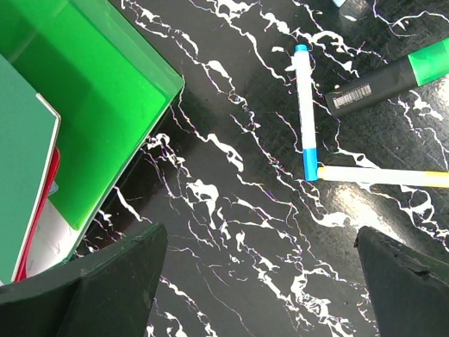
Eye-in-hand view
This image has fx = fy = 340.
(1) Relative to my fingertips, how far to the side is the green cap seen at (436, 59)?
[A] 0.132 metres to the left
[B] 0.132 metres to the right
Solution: [B] 0.132 metres to the right
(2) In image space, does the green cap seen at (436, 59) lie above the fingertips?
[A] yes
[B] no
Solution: [A] yes
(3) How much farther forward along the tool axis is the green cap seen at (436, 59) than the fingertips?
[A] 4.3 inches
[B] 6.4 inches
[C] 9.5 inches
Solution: [B] 6.4 inches
